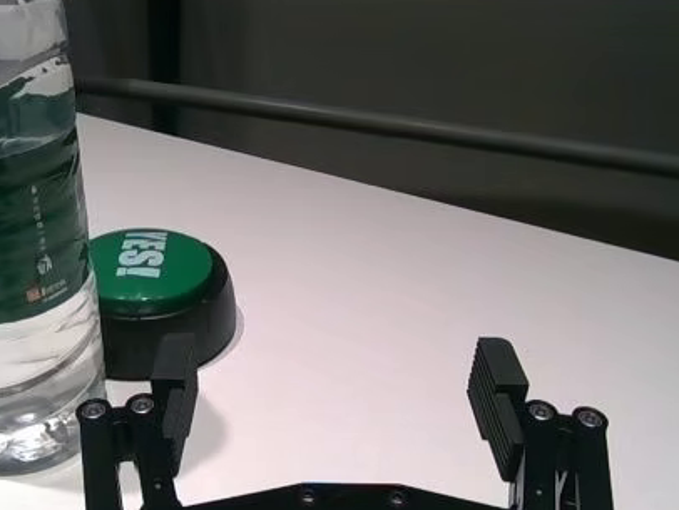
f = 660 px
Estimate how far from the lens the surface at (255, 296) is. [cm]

34.9 cm

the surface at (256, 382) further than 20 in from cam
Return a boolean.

False

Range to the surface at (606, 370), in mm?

310 mm

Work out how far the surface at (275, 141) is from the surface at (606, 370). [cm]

72.7 cm

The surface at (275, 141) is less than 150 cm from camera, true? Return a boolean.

True

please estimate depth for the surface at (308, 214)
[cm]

43.8 cm

